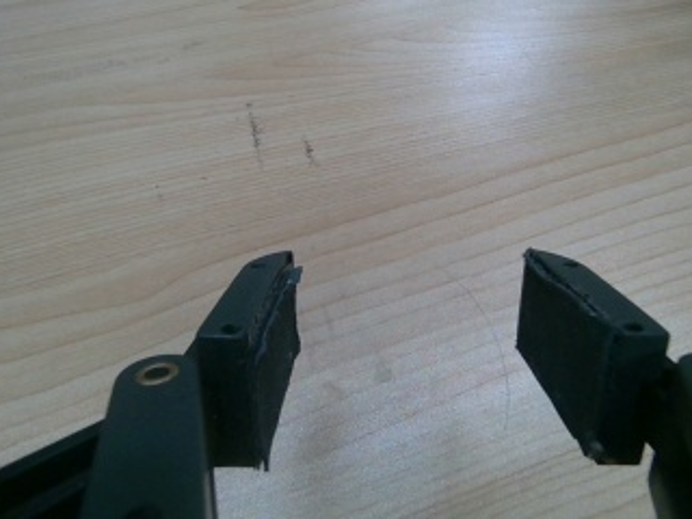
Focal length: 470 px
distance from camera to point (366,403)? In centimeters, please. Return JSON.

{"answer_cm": 14.5}

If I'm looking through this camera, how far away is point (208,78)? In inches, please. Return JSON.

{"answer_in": 9.0}

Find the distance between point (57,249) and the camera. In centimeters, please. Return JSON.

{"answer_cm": 18.0}

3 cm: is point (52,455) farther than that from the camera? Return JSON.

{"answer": true}

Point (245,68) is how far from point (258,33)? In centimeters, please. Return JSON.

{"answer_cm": 2.9}

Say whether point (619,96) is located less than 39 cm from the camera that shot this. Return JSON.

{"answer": true}

